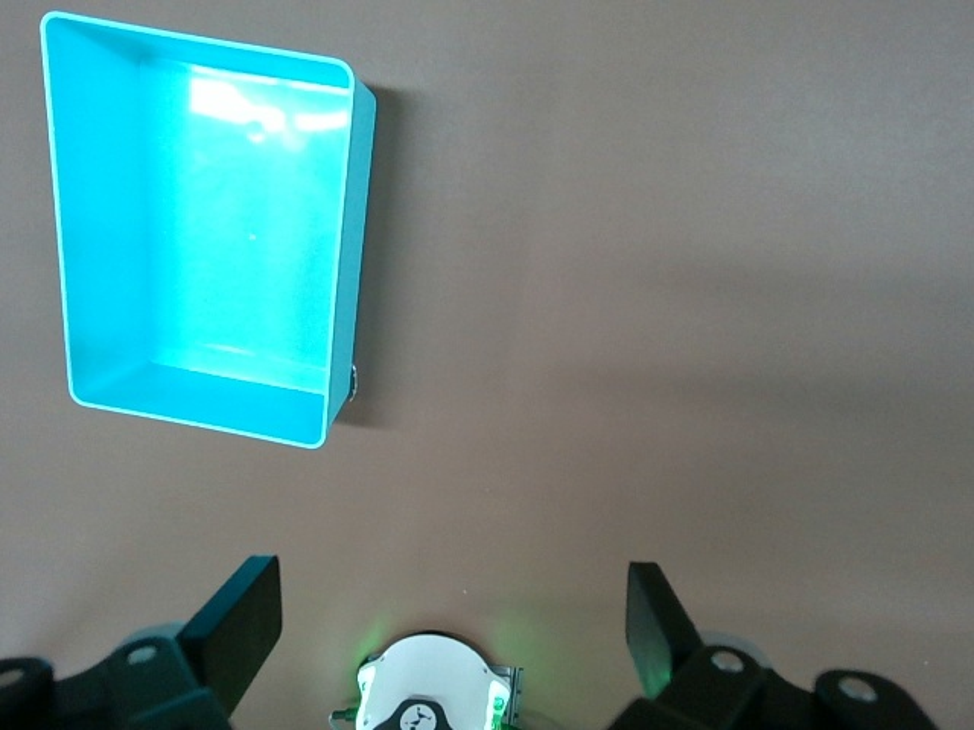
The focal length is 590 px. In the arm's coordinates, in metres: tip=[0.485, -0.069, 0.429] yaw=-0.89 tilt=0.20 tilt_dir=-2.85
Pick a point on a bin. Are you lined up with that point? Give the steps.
Bin: pixel (341, 227)
Going straight down, the gripper lands at: (515, 313)
Error right in the image ≈ -0.139 m
Error up in the image ≈ 0.089 m
Image right, in the arm's axes = (cos(yaw), sin(yaw)) = (cos(-0.89), sin(-0.89)) = (0.629, -0.777)
Image up, in the arm's axes = (-sin(yaw), cos(yaw)) = (0.777, 0.629)
Move = error right · image right + error up · image up = -0.139 · (0.629, -0.777) + 0.089 · (0.777, 0.629) = (-0.018, 0.164) m
New position = tip + move = (0.485, -0.069) + (-0.018, 0.164) = (0.467, 0.095) m
Distance to move = √((-0.018)² + 0.164²) = 0.165 m
Lined up (within 0.02 m)? 0.165 ≥ 0.02, so no
